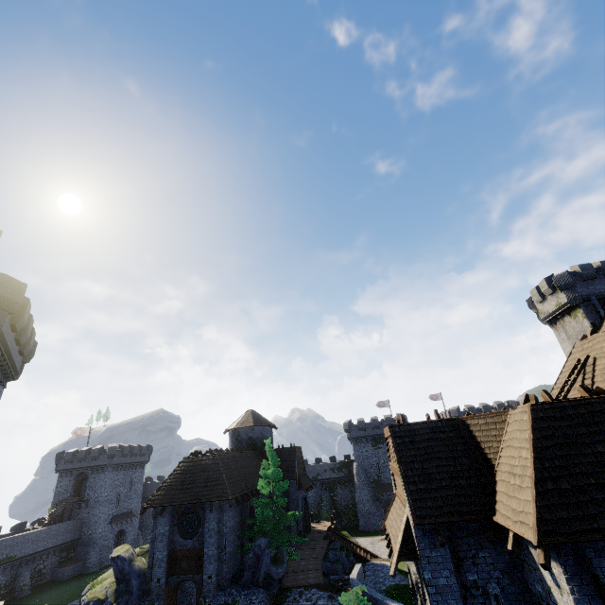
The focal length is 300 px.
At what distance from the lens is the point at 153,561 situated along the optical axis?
71.5ft

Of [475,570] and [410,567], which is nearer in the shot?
[475,570]

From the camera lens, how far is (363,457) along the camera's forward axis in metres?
55.3

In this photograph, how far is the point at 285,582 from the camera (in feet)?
72.5

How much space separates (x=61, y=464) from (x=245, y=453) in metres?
43.7

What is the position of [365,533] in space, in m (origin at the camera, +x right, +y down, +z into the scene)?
(10.10, 37.13, 48.59)

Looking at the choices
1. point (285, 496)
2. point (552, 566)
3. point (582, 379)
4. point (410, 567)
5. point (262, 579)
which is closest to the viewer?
point (552, 566)

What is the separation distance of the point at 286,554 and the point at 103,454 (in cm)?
4536

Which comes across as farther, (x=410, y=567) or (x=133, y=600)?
(x=133, y=600)

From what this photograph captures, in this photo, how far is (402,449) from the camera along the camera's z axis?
12.5m

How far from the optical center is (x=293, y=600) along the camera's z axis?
19.6m

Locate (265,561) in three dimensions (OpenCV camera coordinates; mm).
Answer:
(-2521, 17518, 20422)

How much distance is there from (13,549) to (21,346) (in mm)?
37906

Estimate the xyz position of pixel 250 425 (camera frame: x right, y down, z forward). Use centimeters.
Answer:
(-629, 1478, 3625)

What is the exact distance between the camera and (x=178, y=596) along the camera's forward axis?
21641 mm

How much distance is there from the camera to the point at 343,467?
57469 mm

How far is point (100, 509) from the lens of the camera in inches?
1934

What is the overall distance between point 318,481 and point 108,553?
3579 centimetres

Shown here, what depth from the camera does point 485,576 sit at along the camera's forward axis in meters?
9.80

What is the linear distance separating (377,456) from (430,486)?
1951 inches

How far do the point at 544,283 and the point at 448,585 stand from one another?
121ft

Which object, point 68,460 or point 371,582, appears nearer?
point 371,582

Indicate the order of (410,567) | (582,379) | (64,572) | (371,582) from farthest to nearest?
(64,572)
(371,582)
(582,379)
(410,567)
